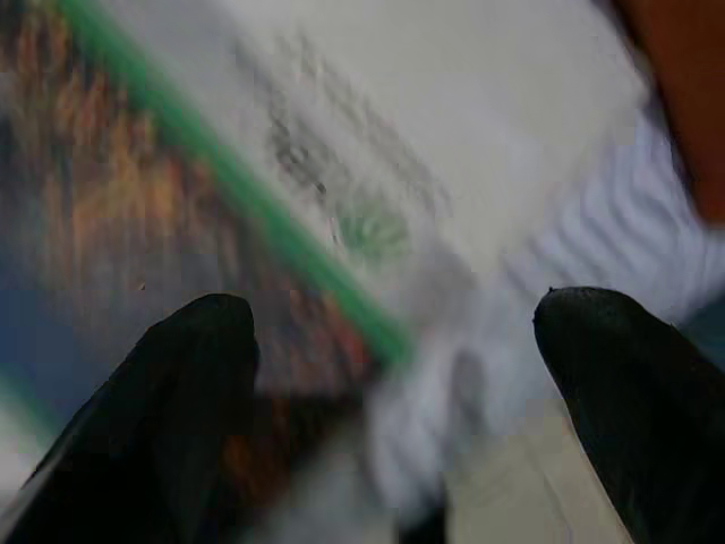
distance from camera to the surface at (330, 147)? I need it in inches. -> 5 in
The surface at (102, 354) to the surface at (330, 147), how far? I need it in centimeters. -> 8 cm
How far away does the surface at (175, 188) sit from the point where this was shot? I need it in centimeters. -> 11 cm
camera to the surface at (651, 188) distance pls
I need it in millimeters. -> 184 mm
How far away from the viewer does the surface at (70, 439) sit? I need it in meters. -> 0.06 m
